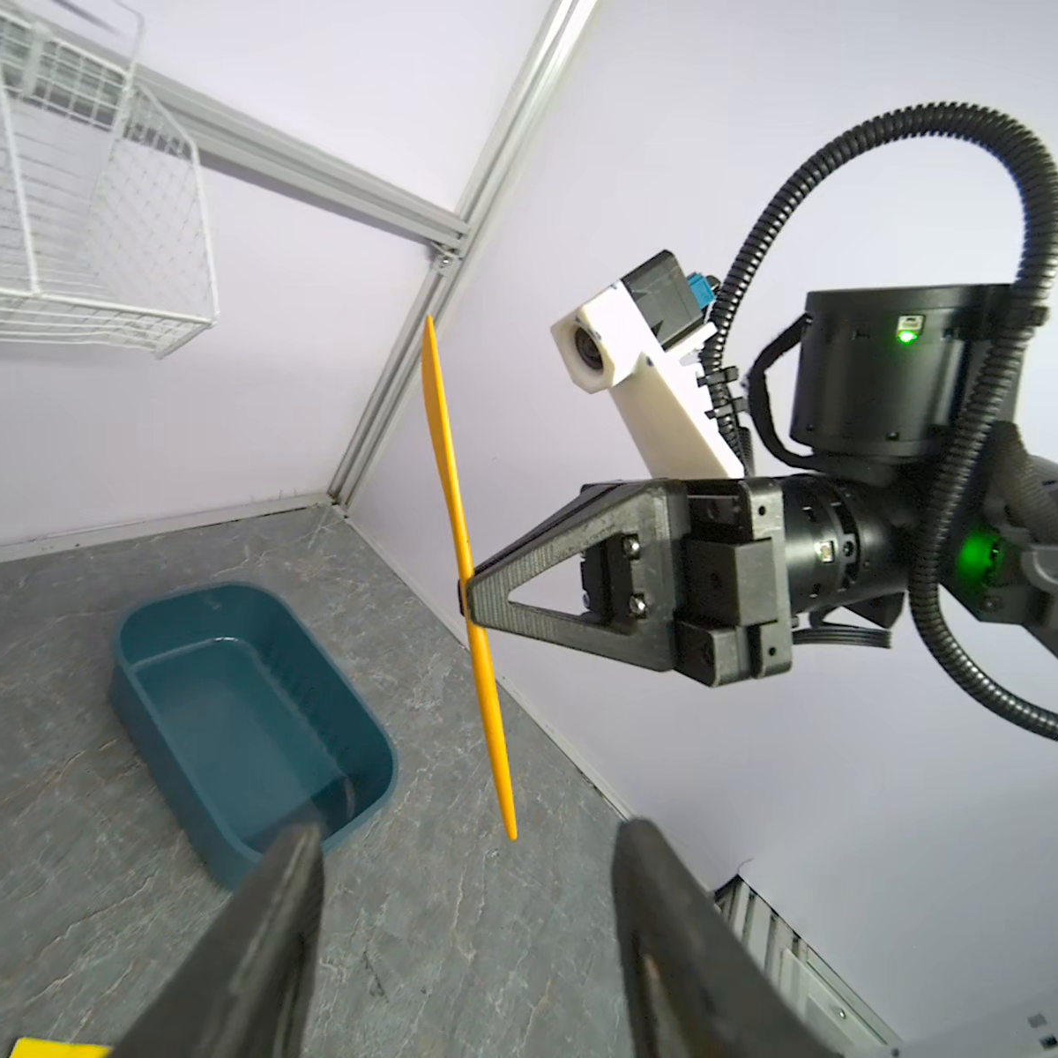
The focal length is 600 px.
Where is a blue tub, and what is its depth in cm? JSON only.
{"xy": [261, 740], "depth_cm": 53.2}
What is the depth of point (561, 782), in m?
0.694
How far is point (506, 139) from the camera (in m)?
0.724
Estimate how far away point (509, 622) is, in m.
0.223
